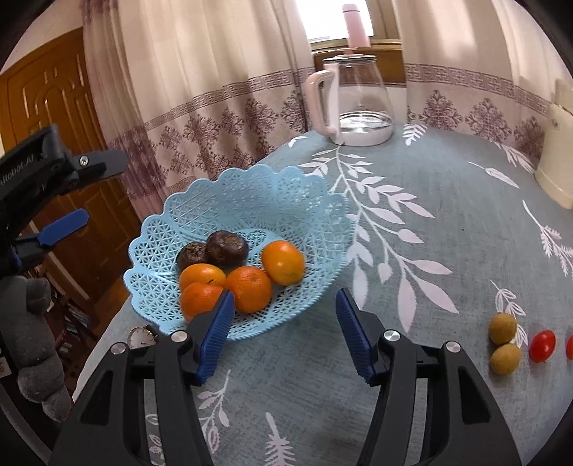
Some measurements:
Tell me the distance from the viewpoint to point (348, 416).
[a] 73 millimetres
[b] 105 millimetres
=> b
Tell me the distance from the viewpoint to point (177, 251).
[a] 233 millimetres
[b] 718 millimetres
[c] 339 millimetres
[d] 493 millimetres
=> a
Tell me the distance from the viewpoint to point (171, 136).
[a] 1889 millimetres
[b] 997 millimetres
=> b
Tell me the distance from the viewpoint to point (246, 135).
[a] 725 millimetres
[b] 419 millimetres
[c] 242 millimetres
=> a
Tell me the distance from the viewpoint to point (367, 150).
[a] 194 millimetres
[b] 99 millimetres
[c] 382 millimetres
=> c
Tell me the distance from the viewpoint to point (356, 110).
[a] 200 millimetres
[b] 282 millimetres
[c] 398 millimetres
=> c
